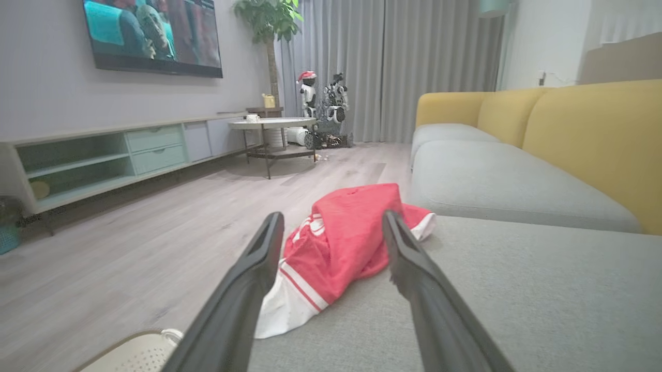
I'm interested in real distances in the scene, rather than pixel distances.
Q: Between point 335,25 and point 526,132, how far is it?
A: 3.13 m
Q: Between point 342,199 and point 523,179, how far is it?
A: 0.68 m
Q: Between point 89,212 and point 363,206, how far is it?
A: 1.97 m
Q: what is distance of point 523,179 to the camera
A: 0.78 m
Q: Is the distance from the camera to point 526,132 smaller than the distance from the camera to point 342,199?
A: no
